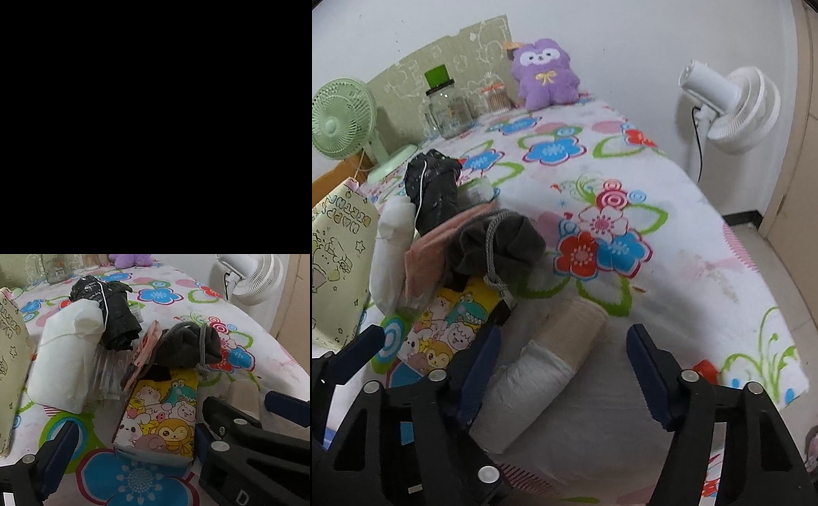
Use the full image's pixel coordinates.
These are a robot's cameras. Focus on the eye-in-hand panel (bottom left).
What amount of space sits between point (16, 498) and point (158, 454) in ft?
0.261

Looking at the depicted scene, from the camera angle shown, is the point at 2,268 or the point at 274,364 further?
the point at 2,268

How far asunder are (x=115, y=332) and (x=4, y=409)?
0.121m

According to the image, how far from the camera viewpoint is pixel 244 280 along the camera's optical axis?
57.4cm

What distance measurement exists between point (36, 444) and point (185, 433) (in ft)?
0.393

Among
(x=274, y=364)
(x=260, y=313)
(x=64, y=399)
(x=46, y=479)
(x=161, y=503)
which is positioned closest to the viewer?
(x=46, y=479)

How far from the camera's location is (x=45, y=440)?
12.3 cm

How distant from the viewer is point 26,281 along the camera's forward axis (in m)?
0.465

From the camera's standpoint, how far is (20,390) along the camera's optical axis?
0.153 m

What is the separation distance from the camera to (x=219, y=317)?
0.816 feet

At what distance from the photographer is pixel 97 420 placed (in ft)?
0.454

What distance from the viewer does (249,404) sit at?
0.434ft

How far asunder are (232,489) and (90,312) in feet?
0.446

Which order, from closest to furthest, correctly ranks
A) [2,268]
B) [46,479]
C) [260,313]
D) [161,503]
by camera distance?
1. [46,479]
2. [161,503]
3. [2,268]
4. [260,313]

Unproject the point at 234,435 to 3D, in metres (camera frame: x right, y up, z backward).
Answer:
(0.037, -0.025, -0.075)

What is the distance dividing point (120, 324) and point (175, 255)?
0.658 m

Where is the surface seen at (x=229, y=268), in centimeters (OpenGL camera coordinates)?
(30.8, 43.0, -55.9)

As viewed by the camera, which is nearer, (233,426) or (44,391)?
(233,426)

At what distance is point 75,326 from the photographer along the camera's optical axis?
0.385ft

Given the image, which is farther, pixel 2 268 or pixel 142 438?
pixel 2 268

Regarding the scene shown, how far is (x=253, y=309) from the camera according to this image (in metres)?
0.946

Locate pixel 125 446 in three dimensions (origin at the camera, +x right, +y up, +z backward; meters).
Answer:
(-0.017, -0.040, -0.101)
